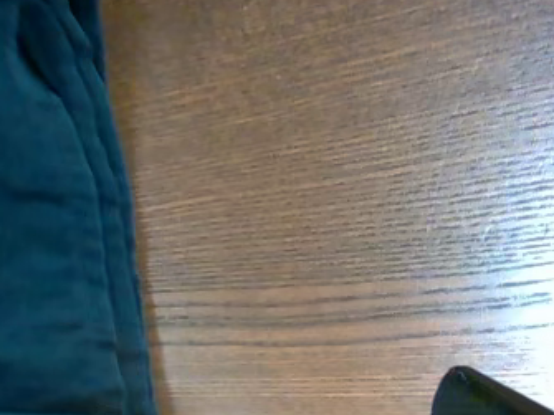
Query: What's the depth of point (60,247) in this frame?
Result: 8.0 in
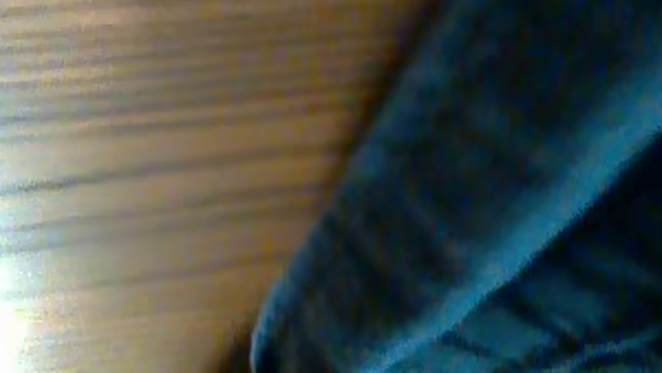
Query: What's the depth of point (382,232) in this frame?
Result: 3.7 in
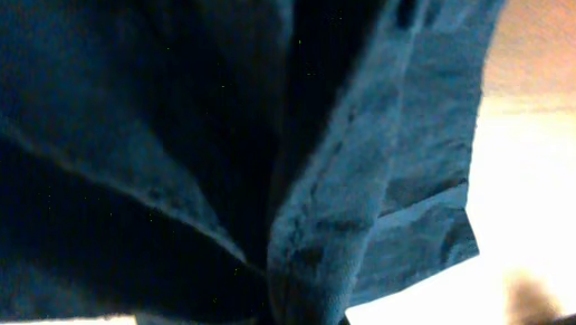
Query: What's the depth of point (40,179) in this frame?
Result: 9.5 in
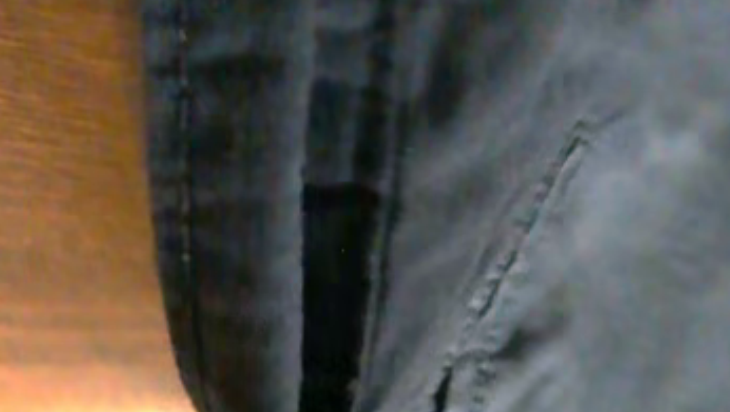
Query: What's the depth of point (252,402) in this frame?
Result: 7.8 in
